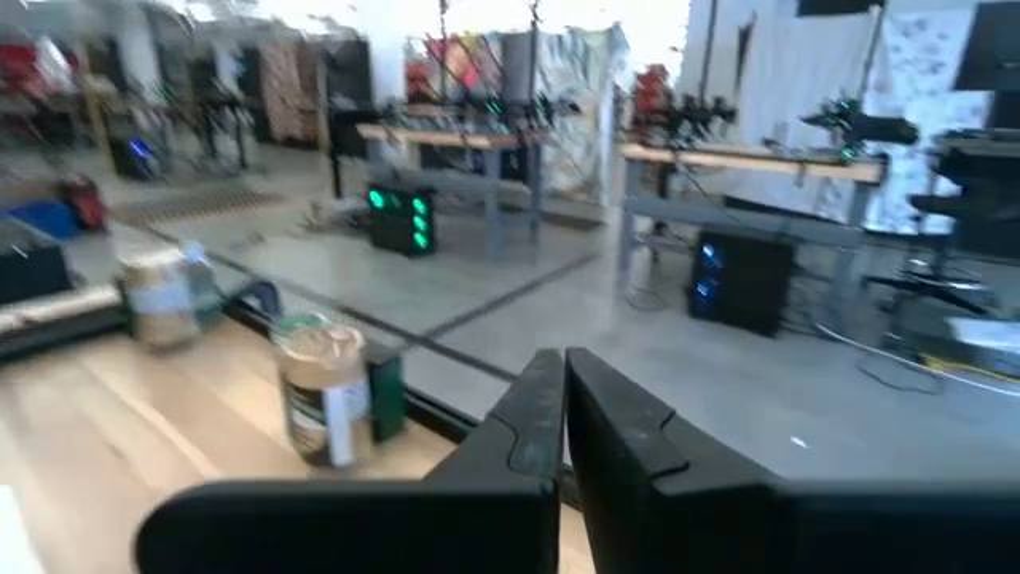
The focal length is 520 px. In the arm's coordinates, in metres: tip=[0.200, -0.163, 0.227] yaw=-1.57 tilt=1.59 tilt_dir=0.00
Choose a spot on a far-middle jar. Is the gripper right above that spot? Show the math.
Far-middle jar: pixel (327, 391)
Going straight down, the gripper lands: below the picture
Offset right in the picture ≈ -0.141 m
Offset up in the picture ≈ 0.239 m
Picture right, in the arm's axes = (cos(yaw), sin(yaw)) = (cos(-1.57), sin(-1.57)) = (0.001, -1.000)
Picture up, in the arm's axes = (-sin(yaw), cos(yaw)) = (1.000, 0.001)
Move = offset right × picture right + offset up × picture up = -0.141 × (0.001, -1.000) + 0.239 × (1.000, 0.001) = (0.239, 0.141) m
Target = tip + move = (0.200, -0.163) + (0.239, 0.141) = (0.439, -0.022) m
Length of the move = √(0.239² + 0.141²) = 0.277 m
Lined up (within 0.02 m)? 0.277 ≥ 0.02, so no
